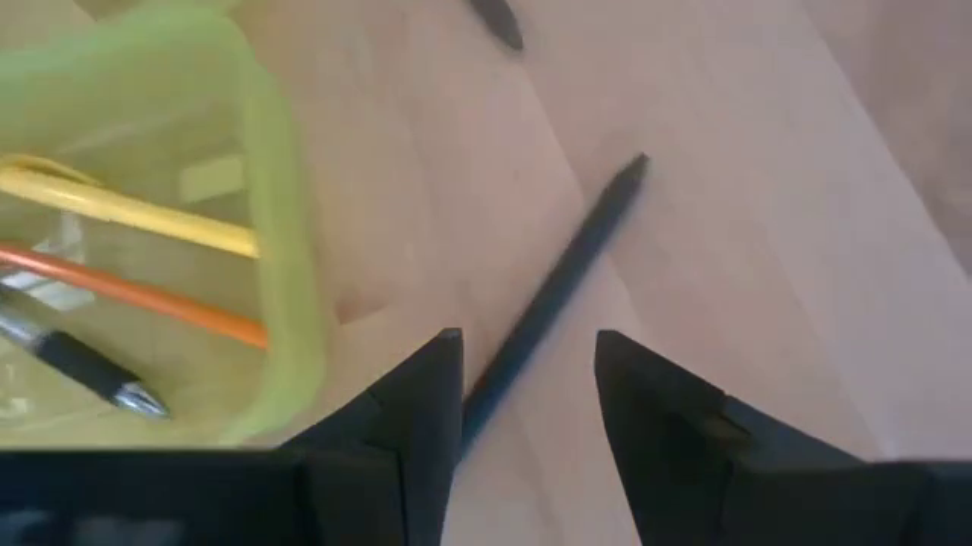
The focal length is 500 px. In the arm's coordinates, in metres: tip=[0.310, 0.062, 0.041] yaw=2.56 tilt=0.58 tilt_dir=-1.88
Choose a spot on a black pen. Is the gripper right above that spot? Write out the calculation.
Black pen: at (52, 346)
Spot straight below the gripper: (545, 362)
Gap right in the image ≈ -0.170 m
Gap up in the image ≈ 0.004 m
Image right, in the arm's axes = (cos(yaw), sin(yaw)) = (cos(2.56), sin(2.56)) = (-0.836, 0.549)
Image up, in the arm's axes = (-sin(yaw), cos(yaw)) = (-0.549, -0.836)
Move = gap right × image right + gap up × image up = -0.170 × (-0.836, 0.549) + 0.004 × (-0.549, -0.836) = (0.140, -0.097) m
New position = tip + move = (0.310, 0.062) + (0.140, -0.097) = (0.450, -0.035) m
Distance to move = √(0.140² + (-0.097)²) = 0.170 m
Lined up (within 0.02 m)? 0.170 ≥ 0.02, so no
